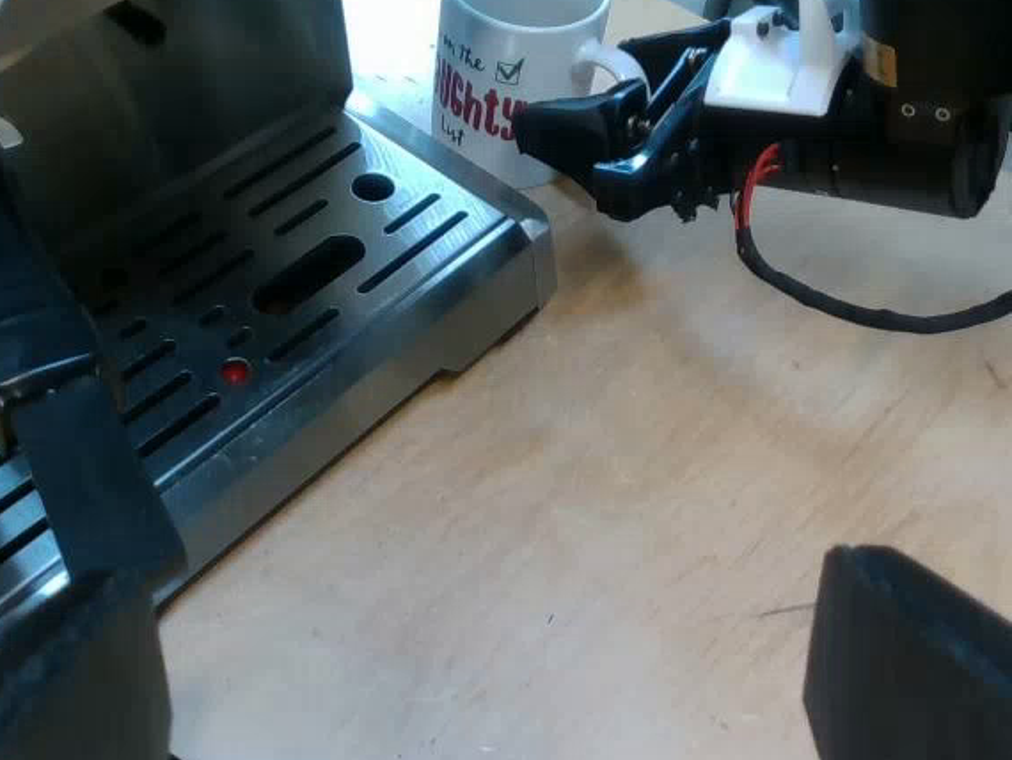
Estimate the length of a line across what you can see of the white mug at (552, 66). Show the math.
Actual size ≈ 9.9 cm
Endpoints: (437, 66), (638, 66)
Size in the image = 638 - 437 = 201 px
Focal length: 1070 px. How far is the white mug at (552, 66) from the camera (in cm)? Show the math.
Depth = focal length · actual size / size in the image = 1070 · 9.9 / 201 = 52.7 cm
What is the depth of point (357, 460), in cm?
44.5
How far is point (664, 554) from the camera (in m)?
0.43
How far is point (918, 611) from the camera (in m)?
0.10
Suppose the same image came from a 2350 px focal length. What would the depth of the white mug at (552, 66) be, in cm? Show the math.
Depth = focal length · actual size / size in the image = 2350 · 9.9 / 201 = 115.7 cm
